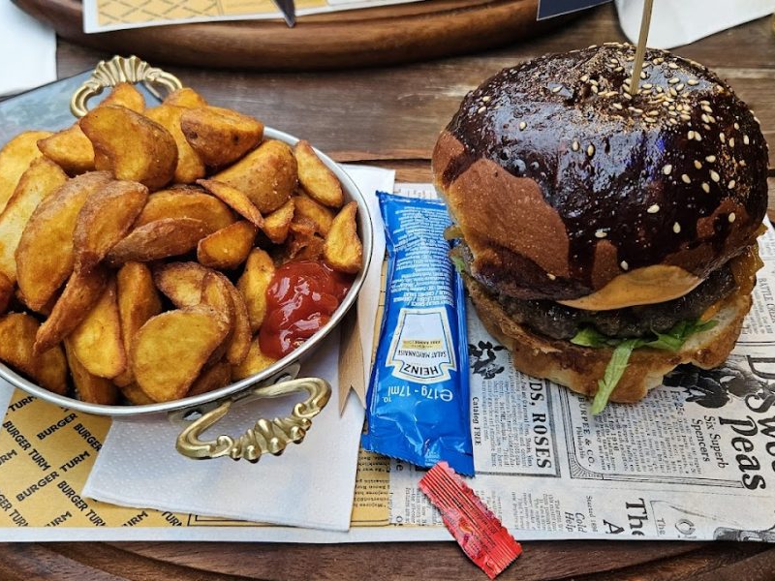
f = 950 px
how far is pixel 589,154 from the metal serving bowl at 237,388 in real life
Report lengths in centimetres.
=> 14.7 cm.
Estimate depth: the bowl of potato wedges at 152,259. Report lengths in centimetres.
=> 32.7 cm.
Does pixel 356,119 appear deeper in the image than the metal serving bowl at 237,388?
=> Yes.
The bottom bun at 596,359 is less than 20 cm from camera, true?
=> No.
